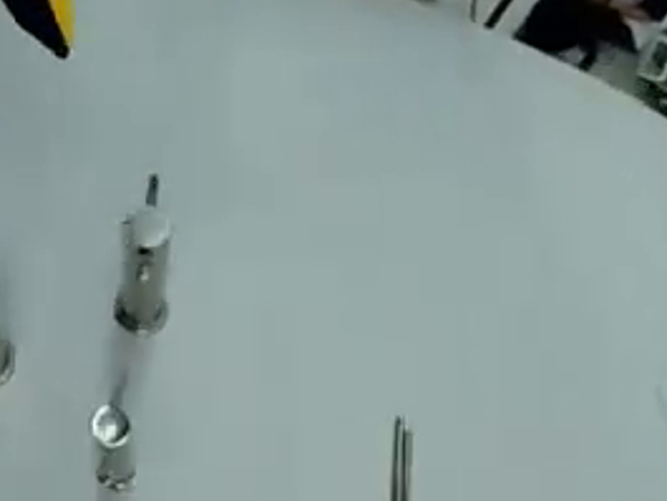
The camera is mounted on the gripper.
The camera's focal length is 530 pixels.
Input: Can you tell how far the spot at (285, 399) is from the camera?
Output: 9.5 in
Input: How far do you reckon the spot at (285, 399) is from the spot at (570, 54)?
Output: 94.9 in
Input: Could you figure out which of the spot at (293, 373) and the spot at (323, 81) is farther away?
Output: the spot at (323, 81)
Input: What is the distance between the camera and the spot at (31, 399)?
Output: 7.8 in
Input: Which one's further back, the spot at (419, 290) or the spot at (570, 54)?
Output: the spot at (570, 54)
Input: Need depth of the spot at (383, 99) from the camera.
Output: 16.4 in
